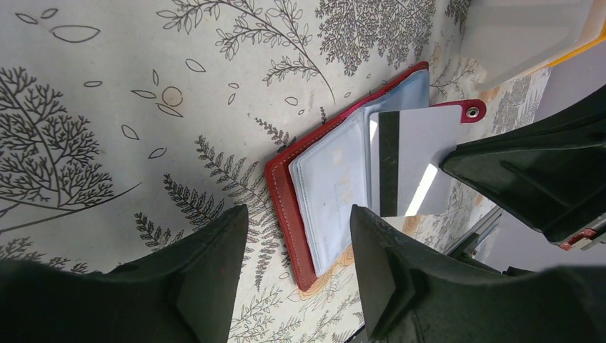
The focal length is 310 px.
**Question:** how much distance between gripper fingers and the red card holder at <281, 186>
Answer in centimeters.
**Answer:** About 1.8 cm.

